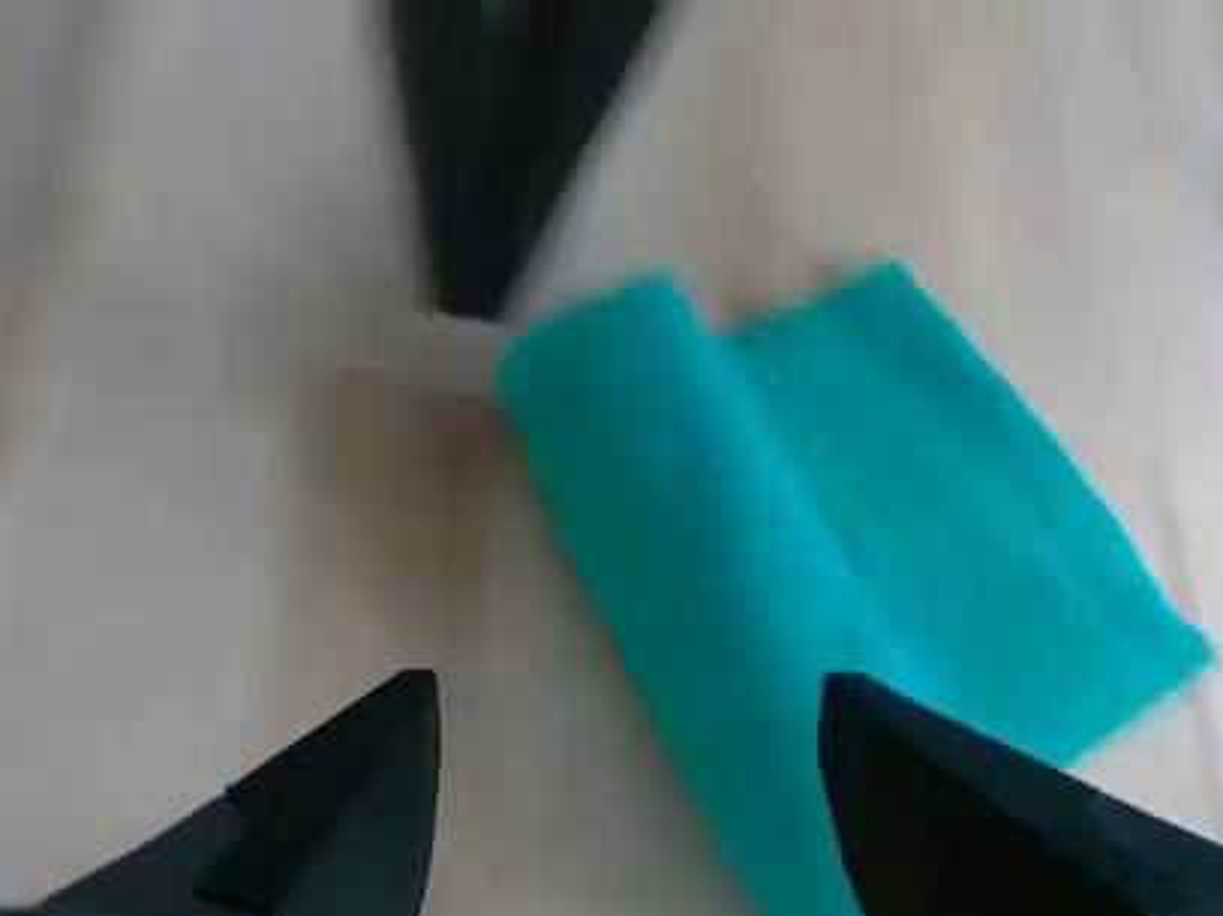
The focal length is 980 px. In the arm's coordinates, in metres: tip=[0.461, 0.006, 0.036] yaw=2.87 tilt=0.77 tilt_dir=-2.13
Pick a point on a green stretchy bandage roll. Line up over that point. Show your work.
Green stretchy bandage roll: at (866, 527)
Spot straight below the gripper: (537, 764)
Offset right in the image ≈ 0.060 m
Offset up in the image ≈ 0.045 m
Image right, in the arm's axes = (cos(yaw), sin(yaw)) = (cos(2.87), sin(2.87)) = (-0.963, 0.268)
Image up, in the arm's axes = (-sin(yaw), cos(yaw)) = (-0.268, -0.963)
Move = offset right · image right + offset up · image up = 0.060 · (-0.963, 0.268) + 0.045 · (-0.268, -0.963) = (-0.070, -0.027) m
Goal = tip + move = (0.461, 0.006) + (-0.070, -0.027) = (0.391, -0.021) m
Distance to move = √((-0.070)² + (-0.027)²) = 0.075 m
Lined up before moving (within 0.02 m)? 0.075 ≥ 0.02, so no
